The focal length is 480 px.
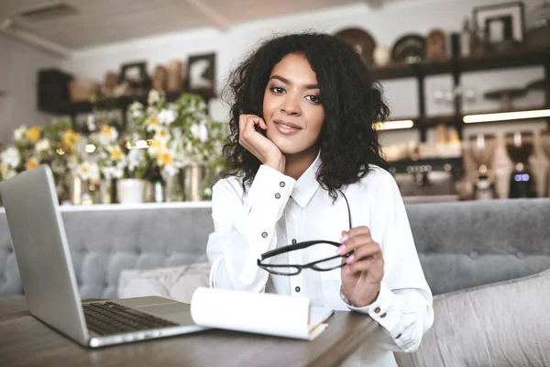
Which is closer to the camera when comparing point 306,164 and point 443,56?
point 306,164

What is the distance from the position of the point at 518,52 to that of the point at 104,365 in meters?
4.23

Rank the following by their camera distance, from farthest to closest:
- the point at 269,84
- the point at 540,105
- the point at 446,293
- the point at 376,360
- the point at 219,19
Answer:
1. the point at 219,19
2. the point at 540,105
3. the point at 446,293
4. the point at 269,84
5. the point at 376,360

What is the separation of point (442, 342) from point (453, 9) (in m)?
3.93

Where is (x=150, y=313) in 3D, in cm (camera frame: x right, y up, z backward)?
(-21, -22, -82)

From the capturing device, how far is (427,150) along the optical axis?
4.09m

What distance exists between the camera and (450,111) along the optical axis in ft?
14.3

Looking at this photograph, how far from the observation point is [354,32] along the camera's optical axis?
15.3 feet

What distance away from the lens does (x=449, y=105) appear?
4.34 metres

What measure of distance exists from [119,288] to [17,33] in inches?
185

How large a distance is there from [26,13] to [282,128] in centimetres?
467

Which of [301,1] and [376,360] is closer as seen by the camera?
[376,360]

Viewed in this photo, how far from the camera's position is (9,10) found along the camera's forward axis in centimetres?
472

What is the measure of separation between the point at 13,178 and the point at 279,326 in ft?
1.59

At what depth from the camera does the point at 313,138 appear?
126 cm

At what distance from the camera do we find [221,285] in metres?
1.08

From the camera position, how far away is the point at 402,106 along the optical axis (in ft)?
15.0

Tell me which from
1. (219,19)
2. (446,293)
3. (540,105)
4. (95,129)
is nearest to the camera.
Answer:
(446,293)

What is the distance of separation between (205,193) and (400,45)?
3.09 metres

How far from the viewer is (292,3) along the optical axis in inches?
185

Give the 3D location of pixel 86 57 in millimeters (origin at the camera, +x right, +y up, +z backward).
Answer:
(-2393, 1601, -6078)

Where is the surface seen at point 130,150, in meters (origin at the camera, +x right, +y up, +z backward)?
(-0.68, 0.16, -2.25)

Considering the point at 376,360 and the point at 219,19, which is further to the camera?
the point at 219,19
